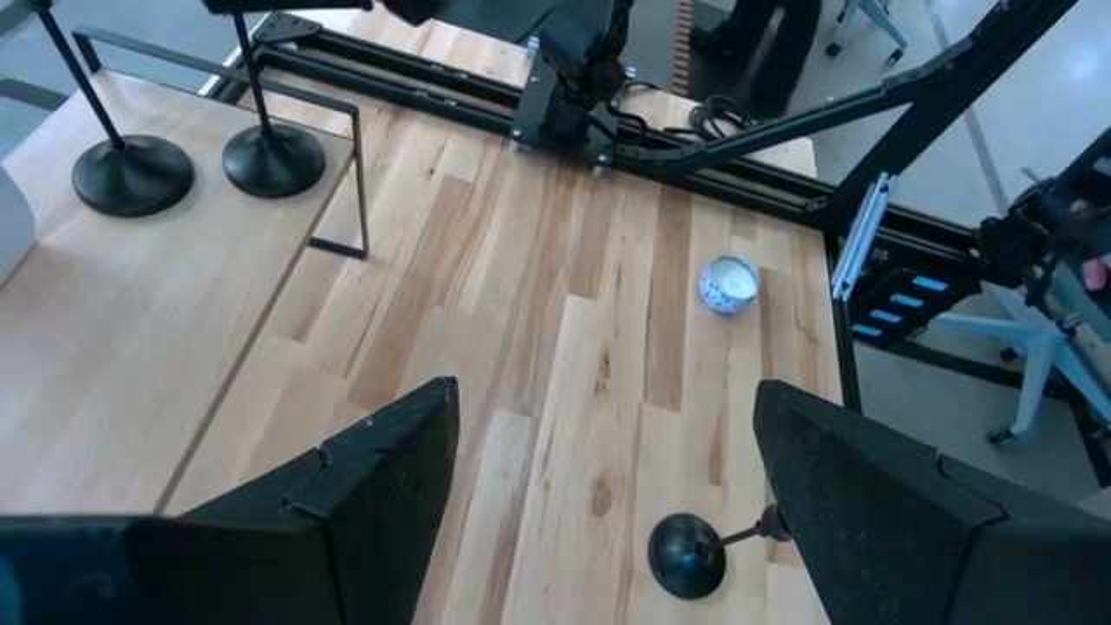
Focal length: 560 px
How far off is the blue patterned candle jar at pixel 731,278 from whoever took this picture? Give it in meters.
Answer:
I'd estimate 0.621m.
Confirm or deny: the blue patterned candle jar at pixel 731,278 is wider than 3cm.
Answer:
Yes
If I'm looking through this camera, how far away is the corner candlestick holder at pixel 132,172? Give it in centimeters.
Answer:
36.6cm.
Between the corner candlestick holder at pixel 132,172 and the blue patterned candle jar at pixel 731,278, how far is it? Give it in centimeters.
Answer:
Looks like 53.9cm.
